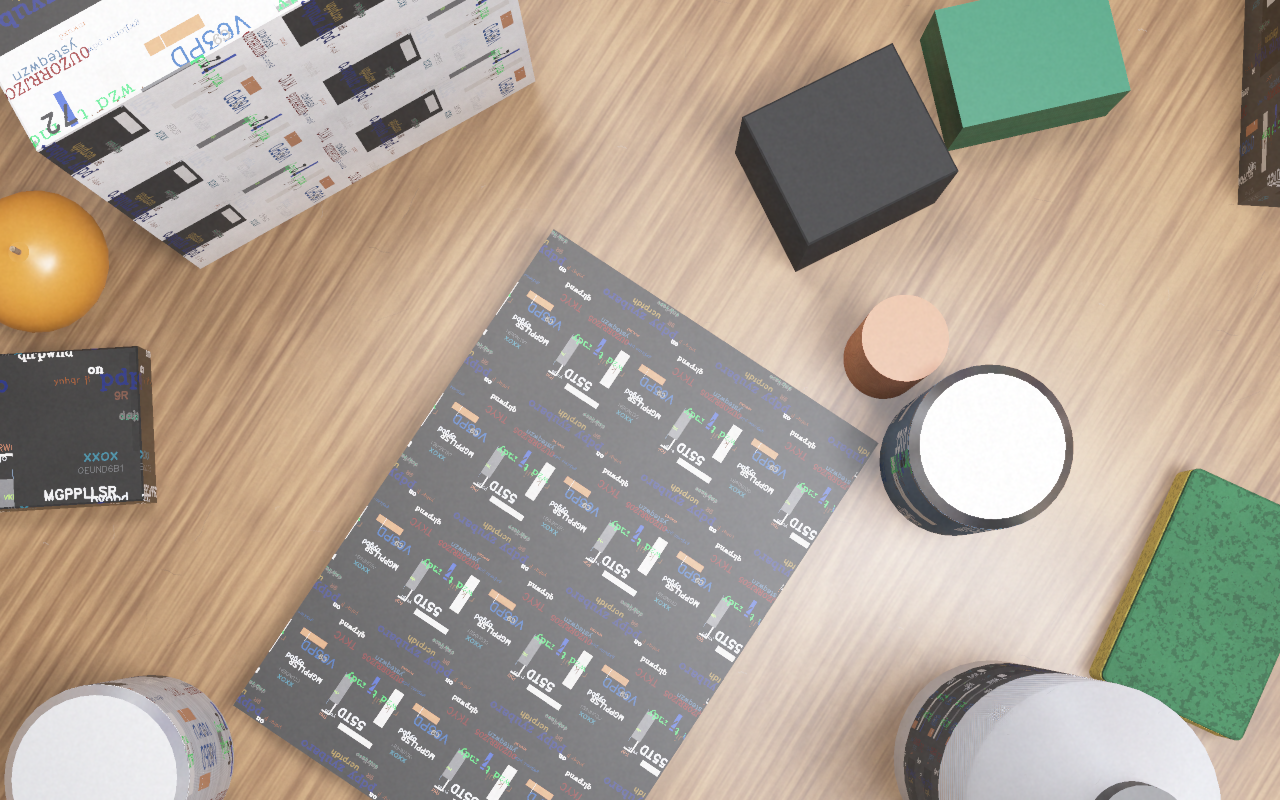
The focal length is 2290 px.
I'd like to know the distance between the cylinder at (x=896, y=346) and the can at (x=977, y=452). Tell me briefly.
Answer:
Roughly 63 millimeters.
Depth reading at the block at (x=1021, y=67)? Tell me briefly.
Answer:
About 994 millimeters from the camera.
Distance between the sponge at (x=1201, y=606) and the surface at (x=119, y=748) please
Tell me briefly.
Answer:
About 461 millimeters apart.
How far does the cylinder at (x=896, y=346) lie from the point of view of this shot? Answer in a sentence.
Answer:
It's about 950 millimeters away.
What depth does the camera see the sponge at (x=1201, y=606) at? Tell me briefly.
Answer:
Roughly 995 millimeters from the viewpoint.
